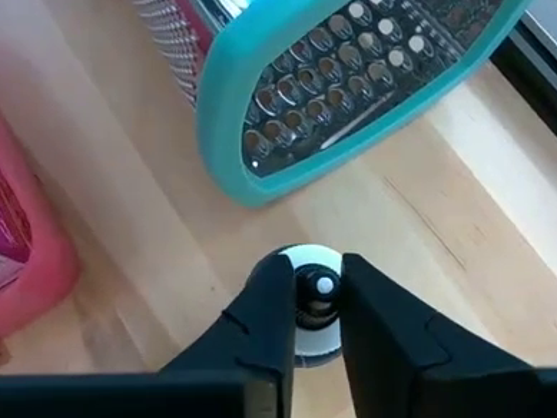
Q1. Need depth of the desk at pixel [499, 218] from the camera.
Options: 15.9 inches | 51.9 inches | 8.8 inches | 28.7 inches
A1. 8.8 inches

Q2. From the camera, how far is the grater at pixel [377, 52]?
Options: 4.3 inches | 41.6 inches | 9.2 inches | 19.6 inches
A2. 9.2 inches

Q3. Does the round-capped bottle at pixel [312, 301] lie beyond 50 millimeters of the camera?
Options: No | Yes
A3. Yes

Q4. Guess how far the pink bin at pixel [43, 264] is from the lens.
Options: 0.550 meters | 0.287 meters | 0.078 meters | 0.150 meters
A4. 0.150 meters

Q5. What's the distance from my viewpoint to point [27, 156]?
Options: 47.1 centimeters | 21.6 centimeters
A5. 21.6 centimeters

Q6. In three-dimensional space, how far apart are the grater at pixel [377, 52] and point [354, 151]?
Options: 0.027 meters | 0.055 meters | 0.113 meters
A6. 0.055 meters

